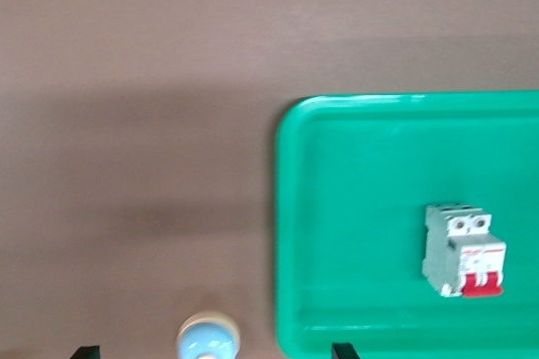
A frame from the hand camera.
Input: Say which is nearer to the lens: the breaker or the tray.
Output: That would be the breaker.
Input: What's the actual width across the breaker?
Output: About 6.7 centimeters across.
